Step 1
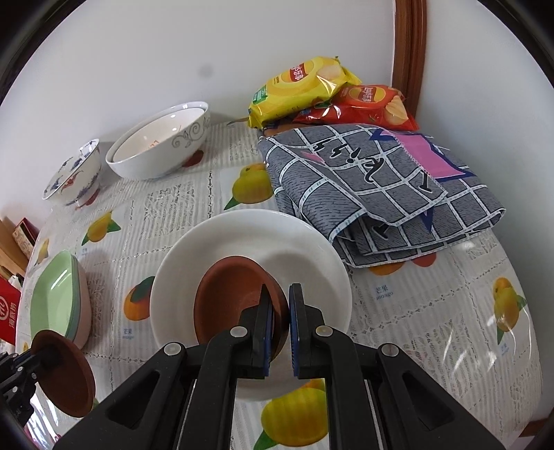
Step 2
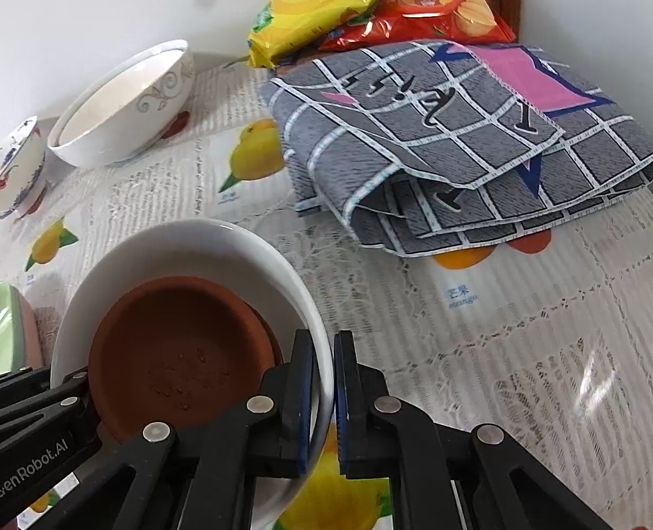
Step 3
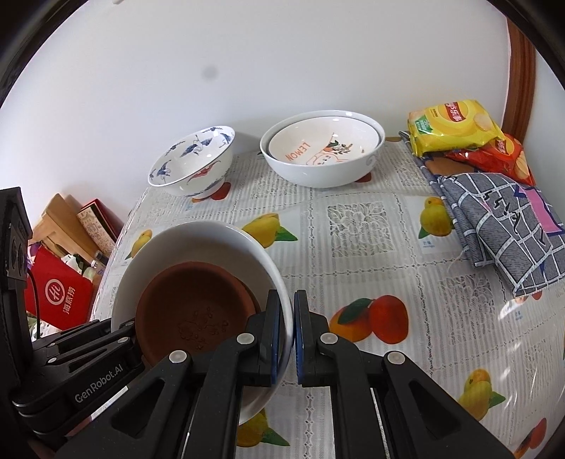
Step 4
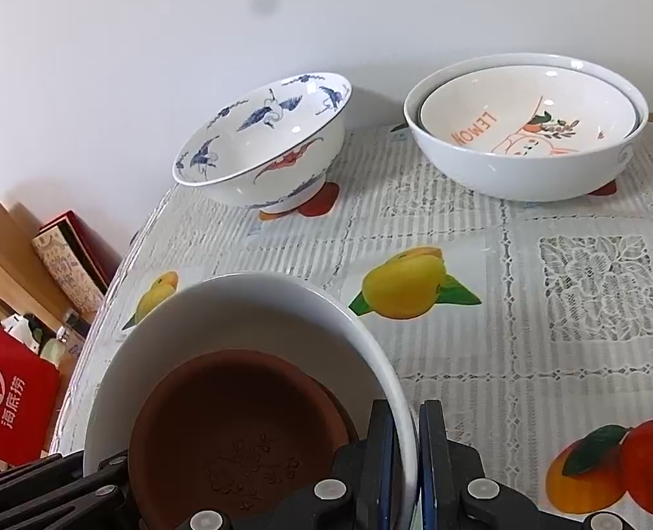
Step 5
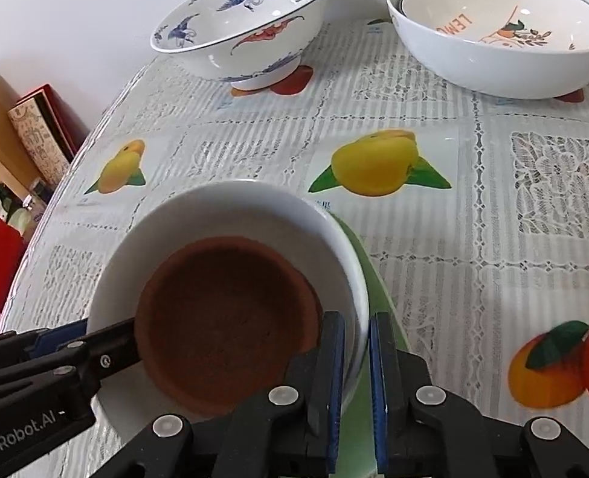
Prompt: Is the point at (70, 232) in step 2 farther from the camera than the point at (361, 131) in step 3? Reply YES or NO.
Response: NO

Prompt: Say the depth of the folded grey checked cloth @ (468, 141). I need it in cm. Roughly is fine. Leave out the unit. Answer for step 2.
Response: 18

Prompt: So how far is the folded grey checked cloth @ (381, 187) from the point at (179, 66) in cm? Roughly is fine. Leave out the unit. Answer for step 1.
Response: 42

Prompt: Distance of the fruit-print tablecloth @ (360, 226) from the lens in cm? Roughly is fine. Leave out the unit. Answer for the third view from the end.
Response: 27

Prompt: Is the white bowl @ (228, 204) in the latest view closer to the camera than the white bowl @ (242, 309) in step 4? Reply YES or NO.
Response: NO

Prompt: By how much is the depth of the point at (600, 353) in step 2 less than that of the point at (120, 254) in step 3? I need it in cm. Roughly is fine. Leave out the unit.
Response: 22

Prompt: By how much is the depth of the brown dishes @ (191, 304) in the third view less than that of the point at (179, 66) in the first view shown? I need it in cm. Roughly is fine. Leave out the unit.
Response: 16

